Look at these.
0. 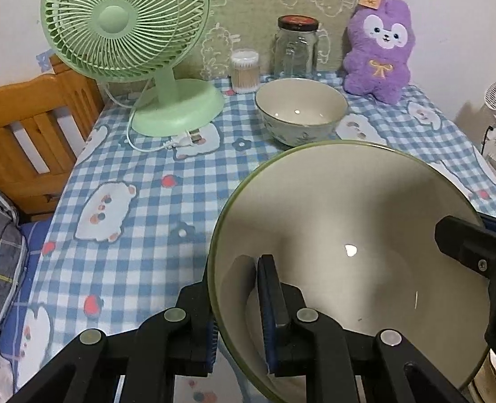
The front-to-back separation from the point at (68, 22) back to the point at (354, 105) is 24.0 cm.
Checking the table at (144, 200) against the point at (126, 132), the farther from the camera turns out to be the point at (126, 132).
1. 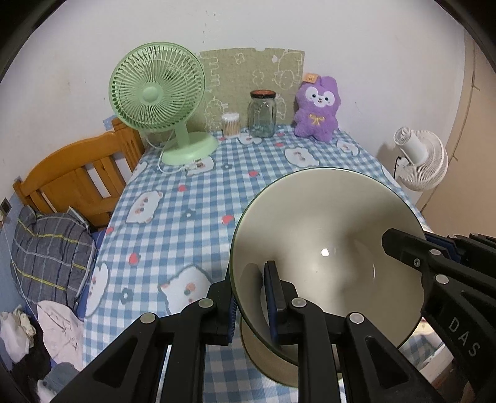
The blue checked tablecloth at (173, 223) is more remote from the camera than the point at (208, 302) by 25.2 cm.
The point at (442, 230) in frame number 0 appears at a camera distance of 11.2 cm.
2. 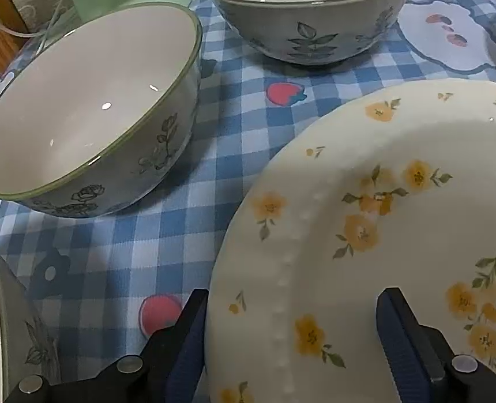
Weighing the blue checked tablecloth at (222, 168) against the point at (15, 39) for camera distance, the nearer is the blue checked tablecloth at (222, 168).
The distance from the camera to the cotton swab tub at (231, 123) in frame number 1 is 50.0 cm.
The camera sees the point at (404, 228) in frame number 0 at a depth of 13.1 cm.
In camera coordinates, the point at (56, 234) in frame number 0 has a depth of 29.5 cm.
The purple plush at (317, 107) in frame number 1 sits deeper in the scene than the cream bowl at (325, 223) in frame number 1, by 32.2 cm.
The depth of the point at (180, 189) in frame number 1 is 39.1 cm.
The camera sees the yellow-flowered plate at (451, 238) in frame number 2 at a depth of 12.4 cm.
